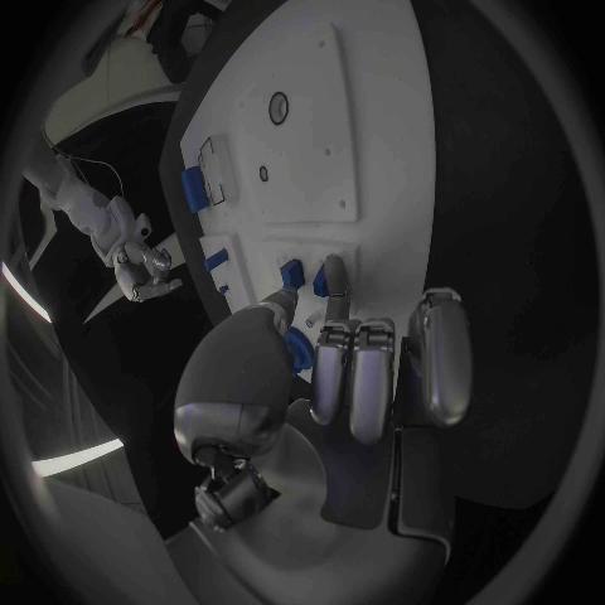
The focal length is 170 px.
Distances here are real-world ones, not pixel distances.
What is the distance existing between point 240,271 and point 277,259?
0.317 ft

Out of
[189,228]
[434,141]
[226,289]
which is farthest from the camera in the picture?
[189,228]

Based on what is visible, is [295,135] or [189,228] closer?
[295,135]

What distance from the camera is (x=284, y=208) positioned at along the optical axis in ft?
0.473

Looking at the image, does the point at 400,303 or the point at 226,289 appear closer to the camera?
the point at 400,303

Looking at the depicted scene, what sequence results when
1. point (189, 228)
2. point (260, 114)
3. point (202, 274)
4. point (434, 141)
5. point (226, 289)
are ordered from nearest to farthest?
point (434, 141)
point (260, 114)
point (226, 289)
point (189, 228)
point (202, 274)

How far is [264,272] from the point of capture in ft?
0.753

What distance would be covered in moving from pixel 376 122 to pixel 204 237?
1.053 feet

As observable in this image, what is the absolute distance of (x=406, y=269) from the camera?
0.107 metres

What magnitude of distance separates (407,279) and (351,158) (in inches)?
2.96

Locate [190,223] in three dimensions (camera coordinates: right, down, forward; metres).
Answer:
(-0.293, -0.163, 0.370)

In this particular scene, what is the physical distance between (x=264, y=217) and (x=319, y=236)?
64 millimetres

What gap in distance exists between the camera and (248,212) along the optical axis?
0.629ft

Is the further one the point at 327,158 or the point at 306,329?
the point at 306,329

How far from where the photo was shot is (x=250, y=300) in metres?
0.275

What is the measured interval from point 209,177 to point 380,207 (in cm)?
21.1

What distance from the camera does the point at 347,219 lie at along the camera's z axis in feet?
0.368

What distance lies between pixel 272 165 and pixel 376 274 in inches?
4.41

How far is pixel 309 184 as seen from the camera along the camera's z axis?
0.384 feet

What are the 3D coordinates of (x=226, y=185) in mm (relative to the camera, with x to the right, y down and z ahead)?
(-93, -111, 175)

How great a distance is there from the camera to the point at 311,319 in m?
0.186

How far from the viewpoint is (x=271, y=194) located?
5.73 inches

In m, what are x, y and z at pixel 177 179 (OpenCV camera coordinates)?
(-0.327, -0.253, 0.327)
